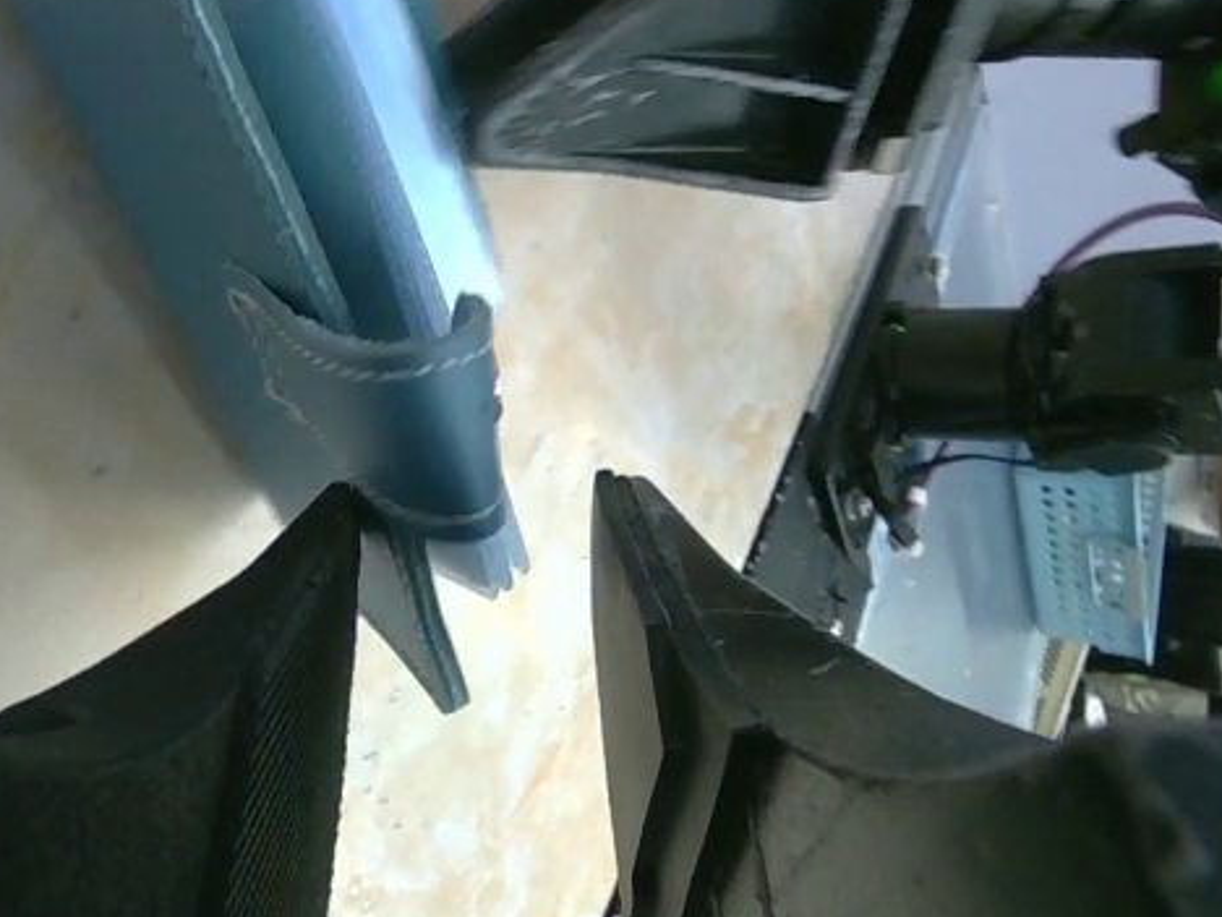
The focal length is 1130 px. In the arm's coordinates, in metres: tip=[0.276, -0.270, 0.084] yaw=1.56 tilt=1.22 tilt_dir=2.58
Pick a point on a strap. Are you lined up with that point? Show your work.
Strap: pixel (398, 387)
Where the gripper would land, going straight down: (480, 503)
Error right in the image ≈ -0.017 m
Error up in the image ≈ 0.015 m
Image right, in the arm's axes = (cos(yaw), sin(yaw)) = (cos(1.56), sin(1.56)) = (0.011, 1.000)
Image up, in the arm's axes = (-sin(yaw), cos(yaw)) = (-1.000, 0.011)
Move = error right × image right + error up × image up = -0.017 × (0.011, 1.000) + 0.015 × (-1.000, 0.011) = (-0.015, -0.017) m
Target = tip + move = (0.276, -0.270) + (-0.015, -0.017) = (0.261, -0.287) m
Distance to move = √((-0.015)² + (-0.017)²) = 0.023 m
Lined up (within 0.02 m)? 0.023 ≥ 0.02, so no
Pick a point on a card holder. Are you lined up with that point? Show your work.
Card holder: pixel (204, 124)
Where the gripper would land, going straight down: (480, 503)
Error right in the image ≈ -0.023 m
Error up in the image ≈ 0.051 m
Image right, in the arm's axes = (cos(yaw), sin(yaw)) = (cos(1.56), sin(1.56)) = (0.011, 1.000)
Image up, in the arm's axes = (-sin(yaw), cos(yaw)) = (-1.000, 0.011)
Move = error right × image right + error up × image up = -0.023 × (0.011, 1.000) + 0.051 × (-1.000, 0.011) = (-0.051, -0.022) m
Target = tip + move = (0.276, -0.270) + (-0.051, -0.022) = (0.225, -0.292) m
Distance to move = √((-0.051)² + (-0.022)²) = 0.056 m
Lined up (within 0.02 m)? 0.056 ≥ 0.02, so no
